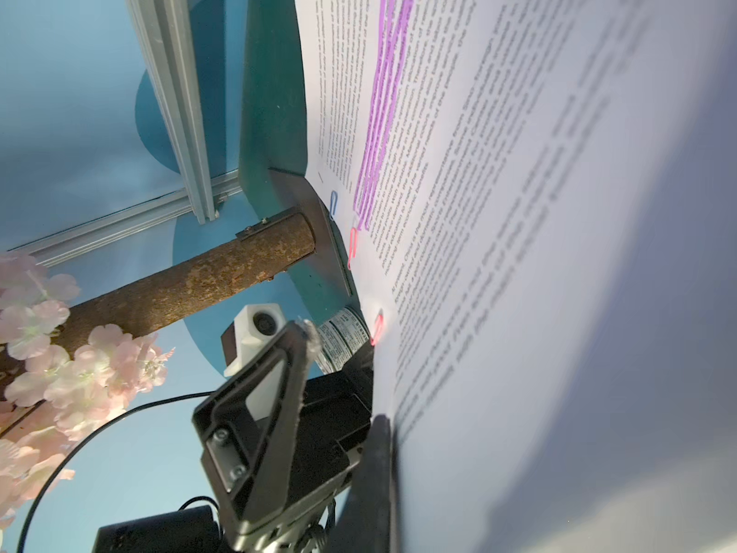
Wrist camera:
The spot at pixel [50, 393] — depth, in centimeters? 26.9 cm
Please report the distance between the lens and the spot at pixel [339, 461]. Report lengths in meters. 0.183 m
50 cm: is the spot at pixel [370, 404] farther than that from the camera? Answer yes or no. no
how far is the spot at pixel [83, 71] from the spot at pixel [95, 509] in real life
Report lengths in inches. 24.1 in
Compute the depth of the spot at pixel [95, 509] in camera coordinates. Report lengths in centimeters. 55.7 cm
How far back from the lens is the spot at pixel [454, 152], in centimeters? 9.4 cm
